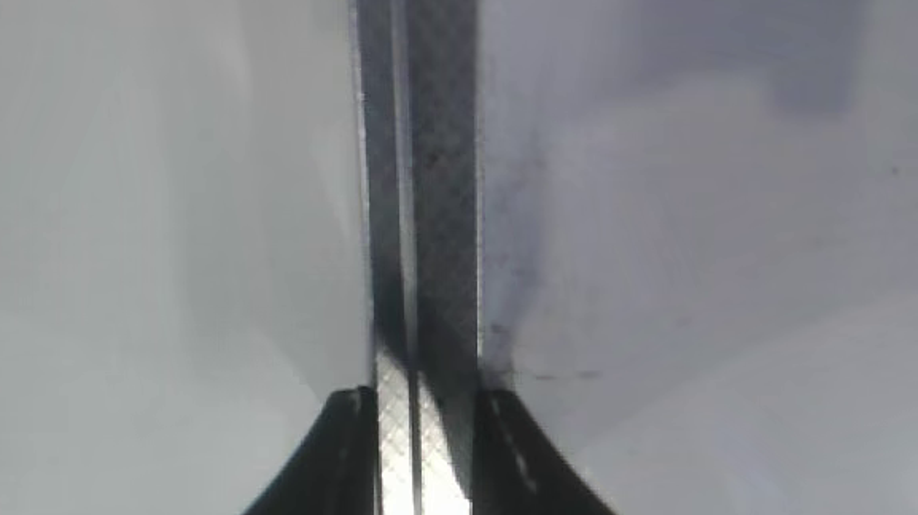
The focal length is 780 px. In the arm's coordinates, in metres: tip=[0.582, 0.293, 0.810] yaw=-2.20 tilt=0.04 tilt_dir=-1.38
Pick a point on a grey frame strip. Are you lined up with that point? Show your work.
Grey frame strip: pixel (416, 205)
Spot straight below the gripper: (423, 444)
Gap right in the image: about -0.001 m
Gap up in the image: about 0.037 m
Image right, in the arm's axes = (cos(yaw), sin(yaw)) = (cos(-2.20), sin(-2.20)) = (-0.589, -0.808)
Image up, in the arm's axes = (-sin(yaw), cos(yaw)) = (0.808, -0.589)
Move = gap right * image right + gap up * image up = -0.001 * (-0.589, -0.808) + 0.037 * (0.808, -0.589) = (0.030, -0.021) m
Target = tip + move = (0.582, 0.293) + (0.030, -0.021) = (0.612, 0.272) m
Distance to move = sqrt(0.030^2 + (-0.021)^2) = 0.037 m
Lined up (within 0.02 m)? 0.037 >= 0.02, so no
